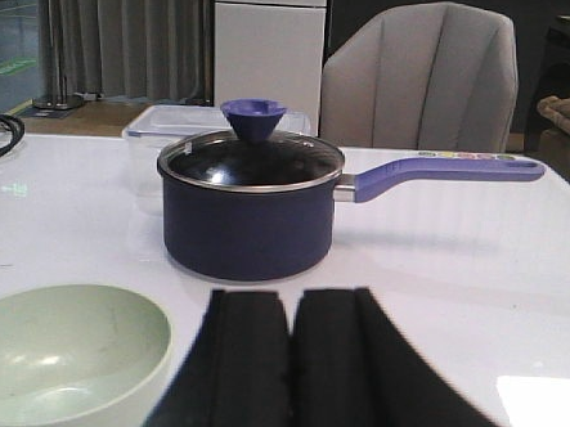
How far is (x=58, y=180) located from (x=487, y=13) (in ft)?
3.929

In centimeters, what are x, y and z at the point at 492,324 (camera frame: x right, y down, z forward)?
(16.4, 8.7, 51.4)

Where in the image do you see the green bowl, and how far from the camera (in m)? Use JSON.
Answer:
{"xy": [45, 371], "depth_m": 0.437}

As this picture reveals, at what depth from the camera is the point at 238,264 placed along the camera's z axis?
1.798 ft

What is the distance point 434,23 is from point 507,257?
1.110 metres

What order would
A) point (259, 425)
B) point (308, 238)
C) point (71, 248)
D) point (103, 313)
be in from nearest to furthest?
point (259, 425) < point (103, 313) < point (308, 238) < point (71, 248)

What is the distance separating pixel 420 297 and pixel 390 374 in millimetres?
469

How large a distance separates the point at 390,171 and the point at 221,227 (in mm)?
163

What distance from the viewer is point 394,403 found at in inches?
3.36

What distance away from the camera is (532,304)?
21.55 inches

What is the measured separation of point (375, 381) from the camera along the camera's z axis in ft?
0.300

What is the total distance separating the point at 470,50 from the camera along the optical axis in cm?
152.2

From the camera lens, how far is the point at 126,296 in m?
0.427

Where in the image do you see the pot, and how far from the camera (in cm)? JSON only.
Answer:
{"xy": [247, 206], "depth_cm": 51.8}

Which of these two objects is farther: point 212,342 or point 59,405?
point 59,405

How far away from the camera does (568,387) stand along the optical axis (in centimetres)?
44.7

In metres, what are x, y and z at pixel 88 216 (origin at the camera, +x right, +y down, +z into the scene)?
(-0.207, 0.003, 0.669)

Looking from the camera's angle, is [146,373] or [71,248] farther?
[71,248]

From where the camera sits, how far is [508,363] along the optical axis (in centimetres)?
47.0
